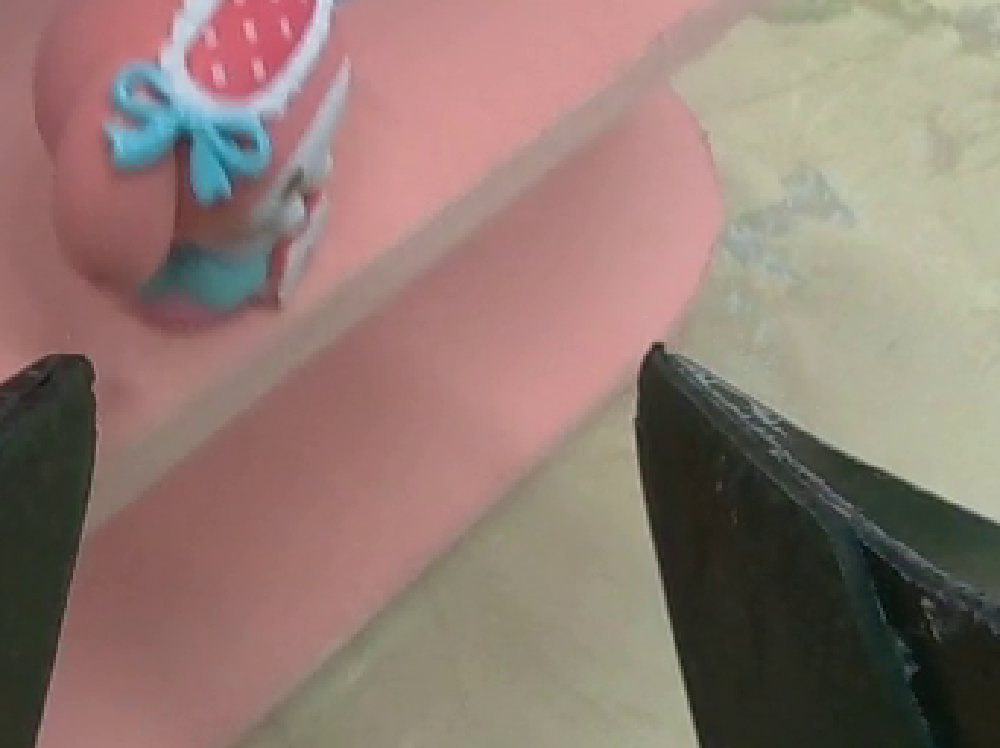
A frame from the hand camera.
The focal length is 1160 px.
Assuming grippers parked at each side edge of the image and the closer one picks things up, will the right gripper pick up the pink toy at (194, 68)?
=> No.
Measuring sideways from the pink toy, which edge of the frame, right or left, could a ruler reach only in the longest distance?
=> Right.
